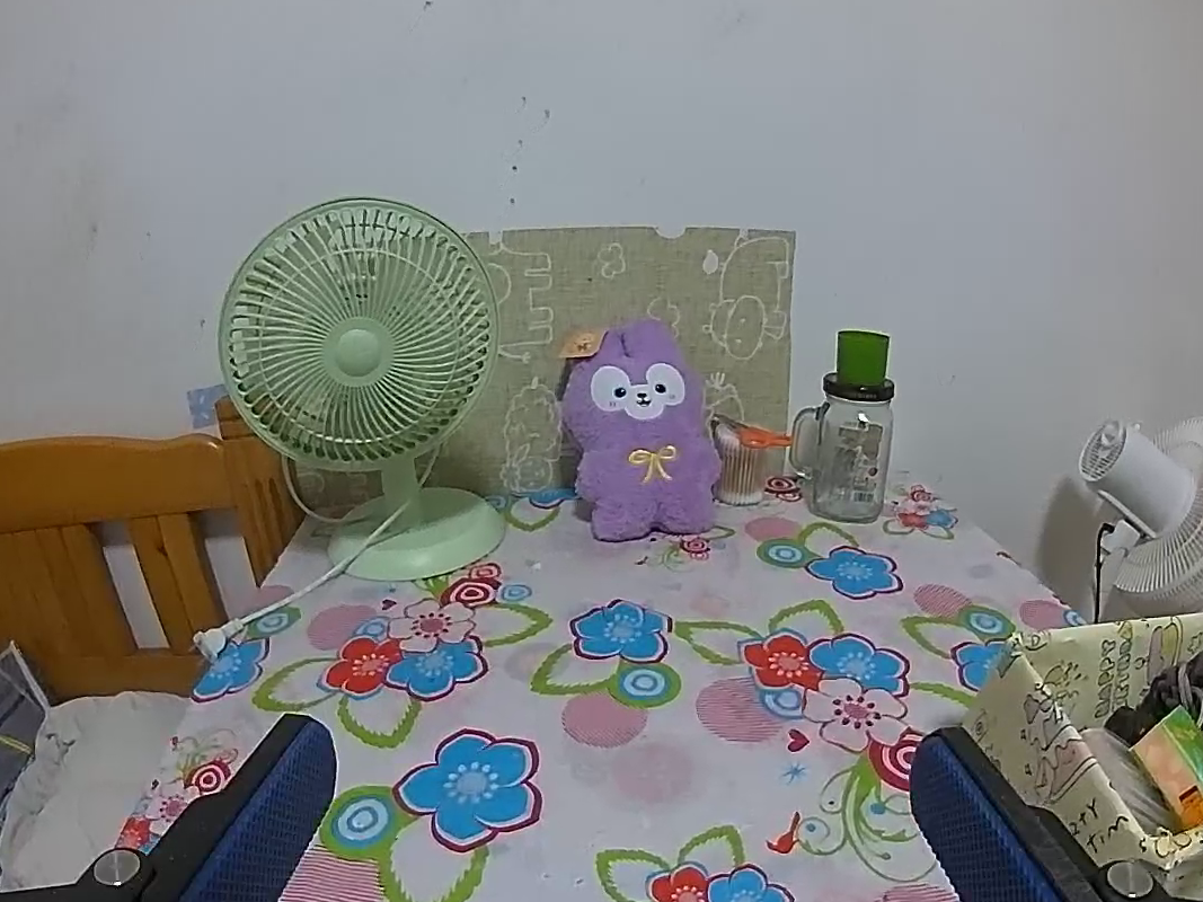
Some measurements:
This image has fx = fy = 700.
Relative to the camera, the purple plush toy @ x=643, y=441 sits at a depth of 0.640 m.
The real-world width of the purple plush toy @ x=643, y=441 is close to 0.130 m.
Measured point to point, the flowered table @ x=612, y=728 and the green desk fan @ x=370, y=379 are 0.298 m apart.
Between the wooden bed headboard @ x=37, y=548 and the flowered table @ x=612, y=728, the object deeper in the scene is the wooden bed headboard.
